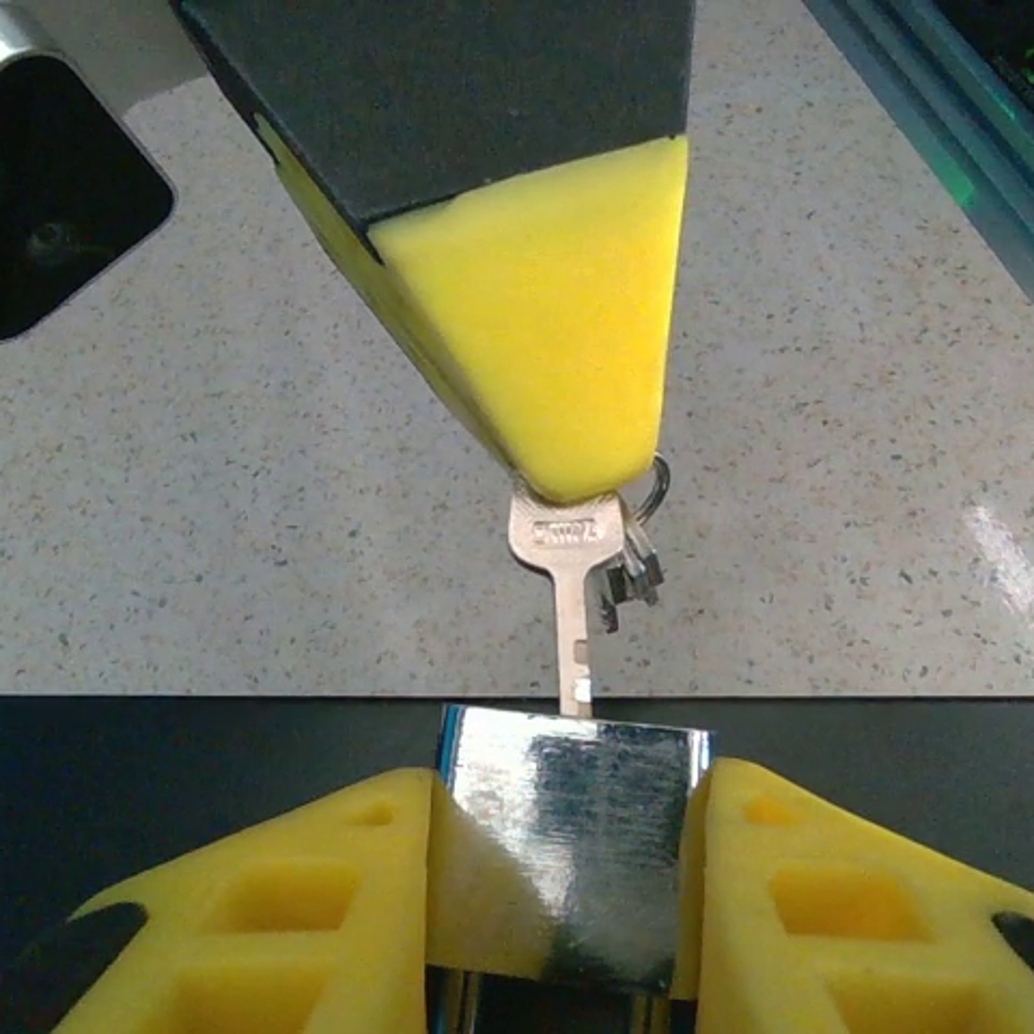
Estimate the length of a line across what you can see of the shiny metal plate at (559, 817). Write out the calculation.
Real size ≈ 2.5 cm
Edge pixels: (553, 981), (581, 720)
Apparent size = sqrt((581 - 553)^2 + (981 - 720)^2) = 262 px
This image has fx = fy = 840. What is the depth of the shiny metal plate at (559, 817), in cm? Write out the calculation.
Distance = focal length * real size / apparent size = 840 * 2.5 / 262 = 8.0 cm
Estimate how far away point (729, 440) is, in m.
0.331
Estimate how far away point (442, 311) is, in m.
0.090
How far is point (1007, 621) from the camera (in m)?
0.281
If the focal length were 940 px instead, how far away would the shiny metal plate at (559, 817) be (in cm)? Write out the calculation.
Distance = focal length * real size / apparent size = 940 * 2.5 / 262 = 9.0 cm
